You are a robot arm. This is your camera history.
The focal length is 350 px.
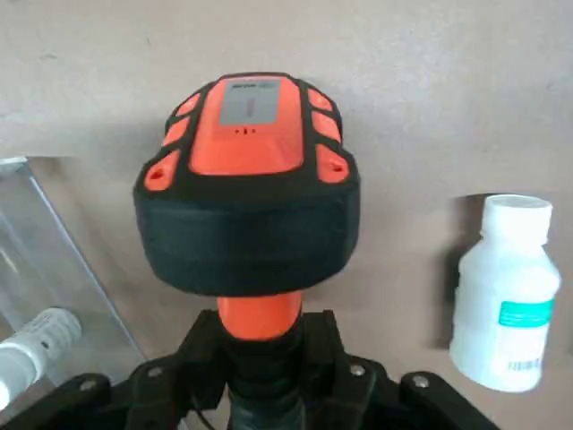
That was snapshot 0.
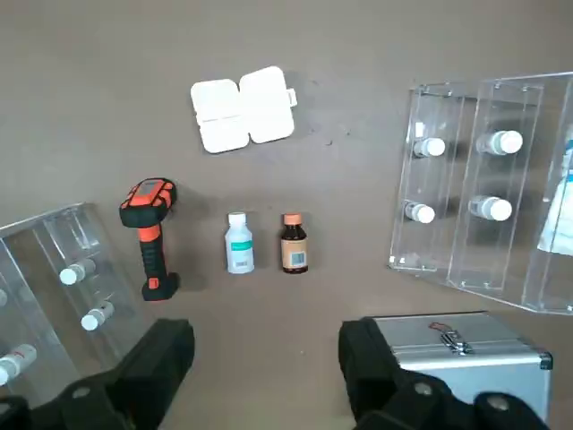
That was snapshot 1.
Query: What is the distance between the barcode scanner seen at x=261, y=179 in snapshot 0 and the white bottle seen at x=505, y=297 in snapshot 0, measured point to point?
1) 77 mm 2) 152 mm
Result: 2) 152 mm
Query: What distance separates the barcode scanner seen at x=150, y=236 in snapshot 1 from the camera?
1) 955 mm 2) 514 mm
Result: 2) 514 mm
